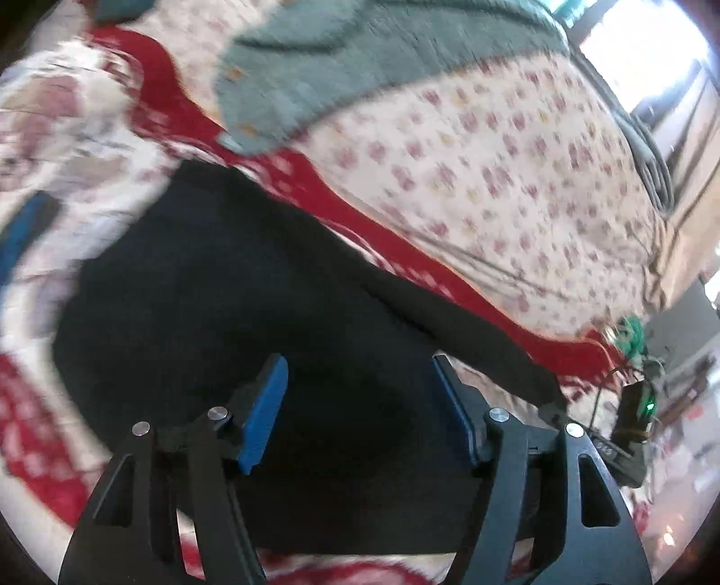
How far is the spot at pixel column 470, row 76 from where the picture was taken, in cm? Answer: Roughly 33.8 cm
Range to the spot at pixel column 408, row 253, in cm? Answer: Roughly 40.6 cm
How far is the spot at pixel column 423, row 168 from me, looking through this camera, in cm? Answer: Roughly 39.8 cm
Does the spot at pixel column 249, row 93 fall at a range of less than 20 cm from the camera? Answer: No
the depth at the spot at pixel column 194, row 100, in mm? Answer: Roughly 337 mm
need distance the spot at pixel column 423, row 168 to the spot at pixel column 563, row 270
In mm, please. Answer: Roughly 371 mm
